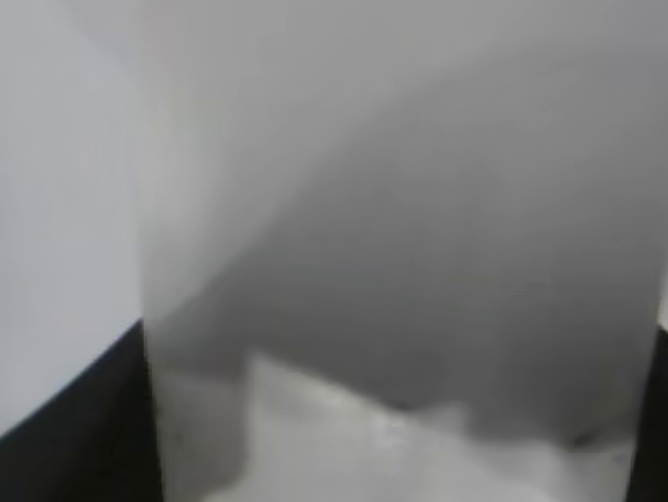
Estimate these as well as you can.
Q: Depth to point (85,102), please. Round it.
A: Somewhere near 23 centimetres.
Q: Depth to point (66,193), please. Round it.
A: Somewhere near 24 centimetres.
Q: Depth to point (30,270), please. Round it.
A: Somewhere near 25 centimetres.
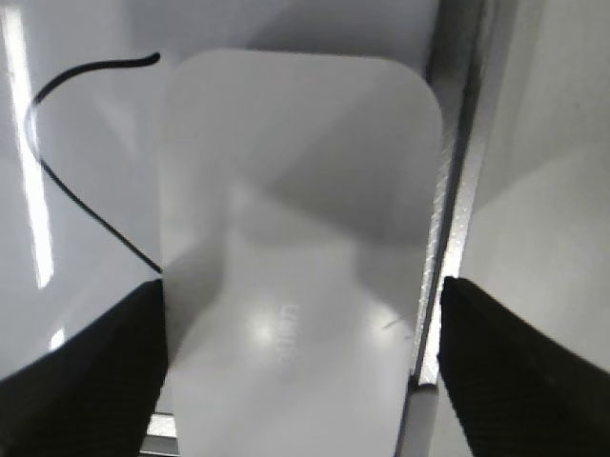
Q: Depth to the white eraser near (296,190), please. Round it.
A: Somewhere near 10 centimetres.
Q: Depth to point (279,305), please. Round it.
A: Somewhere near 11 centimetres.
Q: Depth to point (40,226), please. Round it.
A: Somewhere near 15 centimetres.
